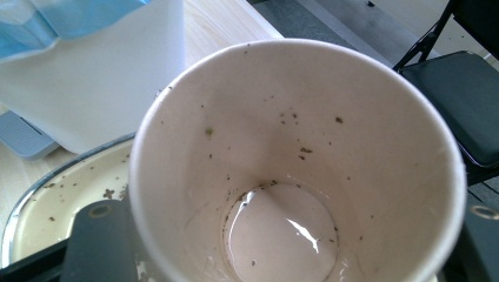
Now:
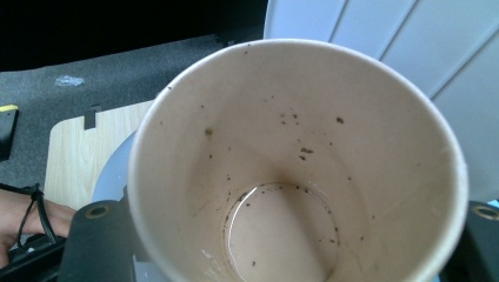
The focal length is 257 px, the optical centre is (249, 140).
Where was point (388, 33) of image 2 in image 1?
out of view
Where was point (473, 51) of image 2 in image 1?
out of view
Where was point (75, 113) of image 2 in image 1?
out of view
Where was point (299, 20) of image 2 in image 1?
out of view
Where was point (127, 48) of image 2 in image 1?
out of view
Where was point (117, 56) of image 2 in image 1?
out of view
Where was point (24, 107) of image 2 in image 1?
out of view
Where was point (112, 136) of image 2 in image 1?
out of view
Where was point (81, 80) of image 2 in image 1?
out of view
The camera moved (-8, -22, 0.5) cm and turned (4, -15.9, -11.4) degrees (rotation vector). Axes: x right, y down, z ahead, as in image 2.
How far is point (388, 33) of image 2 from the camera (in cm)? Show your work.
Match in image 1: out of view, so can't triangulate
Depth by eye ≈ 13.4 cm
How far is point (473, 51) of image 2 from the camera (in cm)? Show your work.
Match in image 1: out of view, so can't triangulate
Depth by eye ≈ 10.9 cm
